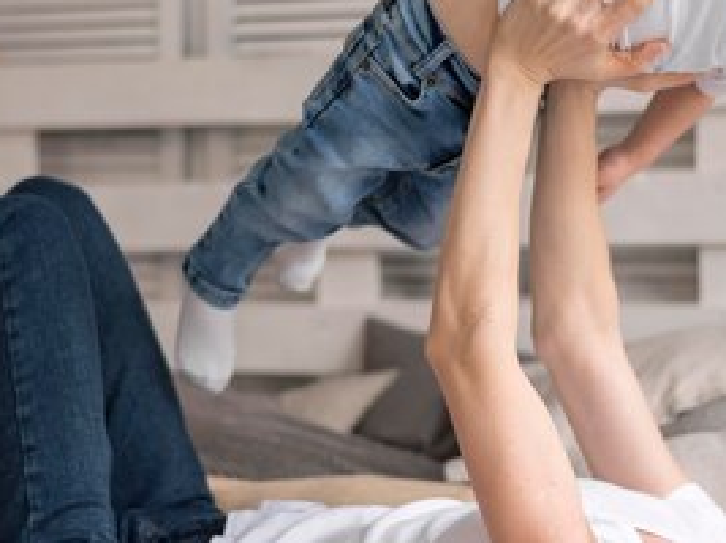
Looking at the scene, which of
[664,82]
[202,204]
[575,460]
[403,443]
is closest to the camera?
[664,82]

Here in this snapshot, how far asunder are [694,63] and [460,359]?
0.42 meters

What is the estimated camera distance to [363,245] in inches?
130

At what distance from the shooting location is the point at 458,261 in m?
1.56

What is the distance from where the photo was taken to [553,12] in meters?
1.61

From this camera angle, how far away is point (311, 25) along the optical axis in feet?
11.3

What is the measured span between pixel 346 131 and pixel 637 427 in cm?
40

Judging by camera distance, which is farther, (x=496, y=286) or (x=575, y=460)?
(x=575, y=460)

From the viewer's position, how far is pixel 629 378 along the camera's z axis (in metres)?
1.86

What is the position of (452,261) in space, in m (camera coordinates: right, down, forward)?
(0.07, -0.01, 1.56)

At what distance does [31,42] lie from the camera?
3651mm

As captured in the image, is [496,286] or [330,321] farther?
[330,321]

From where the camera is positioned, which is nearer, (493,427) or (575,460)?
(493,427)

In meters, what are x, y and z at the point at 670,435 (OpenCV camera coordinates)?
(0.40, 0.21, 2.45)

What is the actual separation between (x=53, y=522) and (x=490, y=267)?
1.61 feet

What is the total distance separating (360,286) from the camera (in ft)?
11.0

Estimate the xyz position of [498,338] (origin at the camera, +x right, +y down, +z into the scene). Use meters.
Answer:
(0.11, 0.05, 1.53)

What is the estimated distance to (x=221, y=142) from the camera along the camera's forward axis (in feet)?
11.5

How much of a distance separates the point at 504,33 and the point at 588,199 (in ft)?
0.89

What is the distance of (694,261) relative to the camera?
3.22 m

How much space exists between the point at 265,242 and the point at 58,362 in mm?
308

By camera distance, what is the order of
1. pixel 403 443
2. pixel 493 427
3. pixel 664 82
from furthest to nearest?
pixel 403 443 > pixel 664 82 > pixel 493 427

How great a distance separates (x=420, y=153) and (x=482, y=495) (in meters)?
0.47
